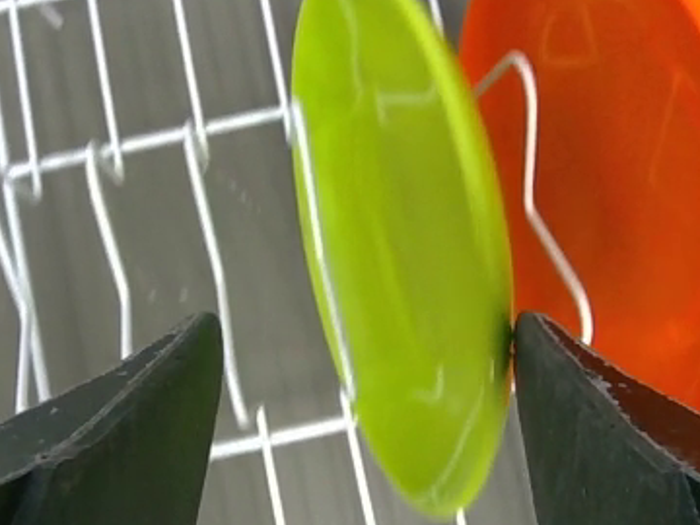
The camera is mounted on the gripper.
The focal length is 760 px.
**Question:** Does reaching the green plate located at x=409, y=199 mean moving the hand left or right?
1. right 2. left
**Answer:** 1. right

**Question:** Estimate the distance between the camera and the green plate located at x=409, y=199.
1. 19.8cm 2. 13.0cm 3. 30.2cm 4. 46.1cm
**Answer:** 1. 19.8cm

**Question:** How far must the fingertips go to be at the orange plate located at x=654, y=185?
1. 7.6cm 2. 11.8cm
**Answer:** 1. 7.6cm

